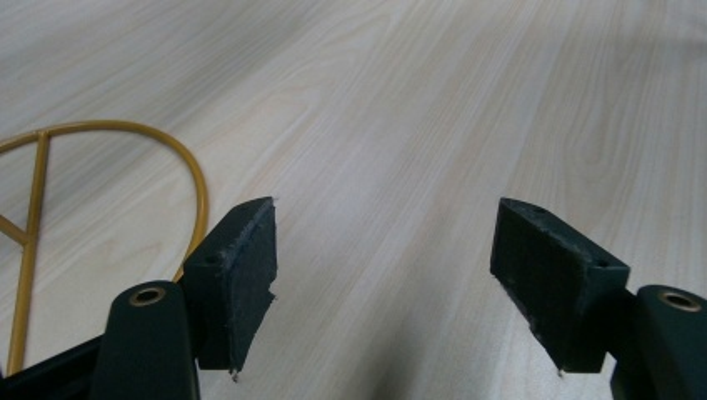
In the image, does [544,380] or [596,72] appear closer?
[544,380]

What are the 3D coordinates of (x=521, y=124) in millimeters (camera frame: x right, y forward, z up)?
(100, 215, 45)

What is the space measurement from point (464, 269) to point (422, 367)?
4.6 cm

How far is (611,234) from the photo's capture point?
17.0cm

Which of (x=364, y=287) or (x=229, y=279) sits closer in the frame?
(x=229, y=279)

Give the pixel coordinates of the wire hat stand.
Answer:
(200,197)

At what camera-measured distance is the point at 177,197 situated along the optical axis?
0.605 ft

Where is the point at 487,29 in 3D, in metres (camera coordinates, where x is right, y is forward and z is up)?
(0.103, 0.277, 0.132)

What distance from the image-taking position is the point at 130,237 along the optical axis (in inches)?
6.73

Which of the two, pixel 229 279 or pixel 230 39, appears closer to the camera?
pixel 229 279

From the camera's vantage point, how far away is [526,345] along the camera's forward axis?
0.463 ft

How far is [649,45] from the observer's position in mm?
263

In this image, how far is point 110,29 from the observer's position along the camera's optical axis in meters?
0.28

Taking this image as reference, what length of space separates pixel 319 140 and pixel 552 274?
0.501ft

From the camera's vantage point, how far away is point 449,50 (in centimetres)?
26.0

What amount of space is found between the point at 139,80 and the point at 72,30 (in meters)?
0.10

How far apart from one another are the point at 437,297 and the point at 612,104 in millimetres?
178

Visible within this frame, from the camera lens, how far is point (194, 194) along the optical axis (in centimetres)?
18.5
